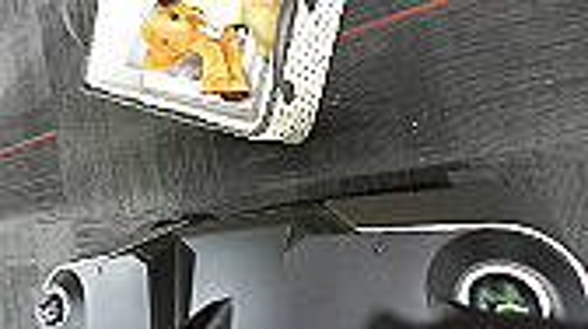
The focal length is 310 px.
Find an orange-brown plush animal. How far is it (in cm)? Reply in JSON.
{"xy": [180, 33], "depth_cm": 39.3}
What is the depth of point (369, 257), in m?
0.267
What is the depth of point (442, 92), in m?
0.478
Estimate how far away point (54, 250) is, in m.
0.888
